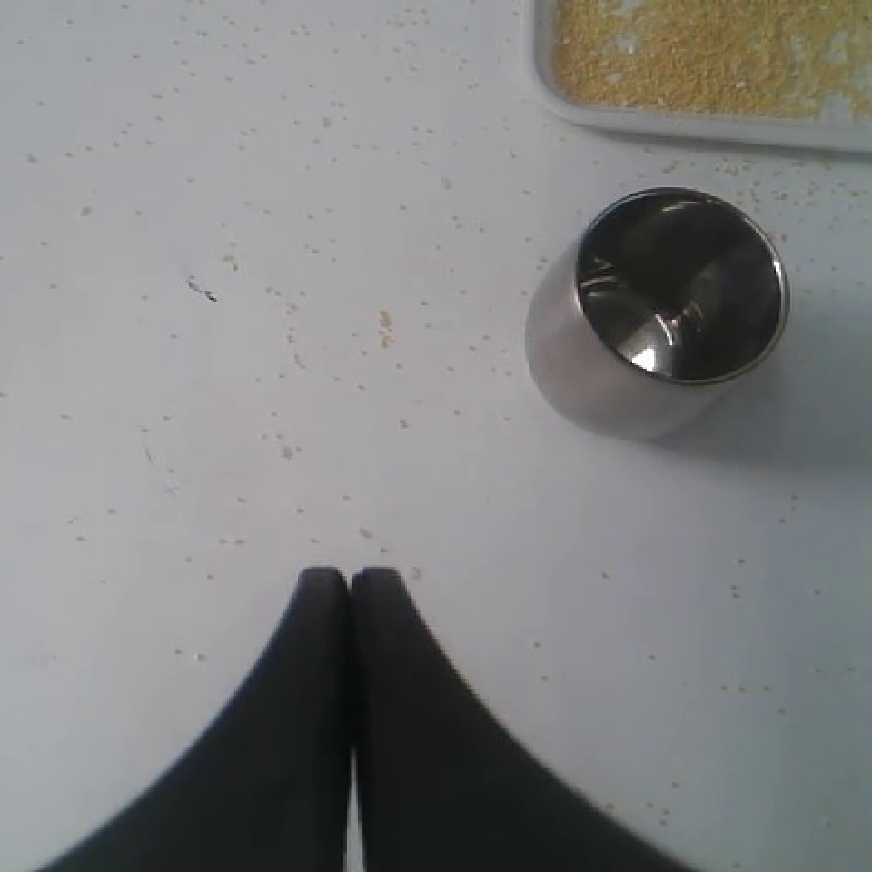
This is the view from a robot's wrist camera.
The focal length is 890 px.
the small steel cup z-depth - 33 cm
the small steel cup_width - 9 cm
